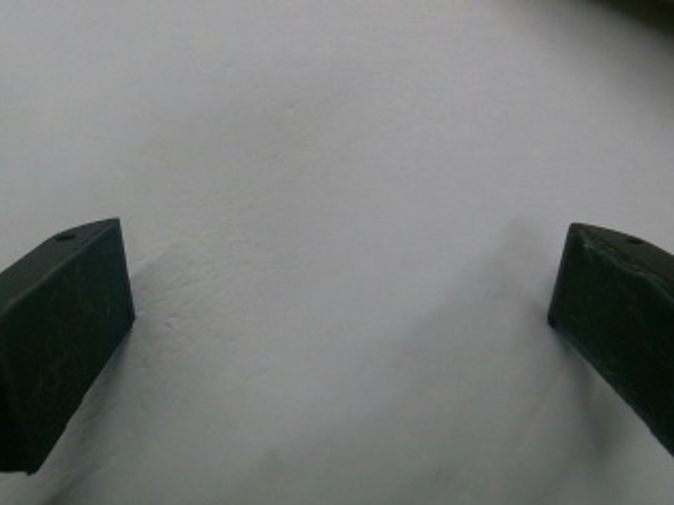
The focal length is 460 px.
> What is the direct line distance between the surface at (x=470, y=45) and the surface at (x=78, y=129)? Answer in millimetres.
113 mm
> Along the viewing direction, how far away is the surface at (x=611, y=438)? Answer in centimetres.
9.6 cm
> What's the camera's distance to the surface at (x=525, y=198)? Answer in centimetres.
11.8 cm
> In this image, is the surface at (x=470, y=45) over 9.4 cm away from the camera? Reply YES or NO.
YES
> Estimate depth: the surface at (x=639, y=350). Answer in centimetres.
7.3 cm
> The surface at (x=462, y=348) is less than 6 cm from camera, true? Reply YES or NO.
NO
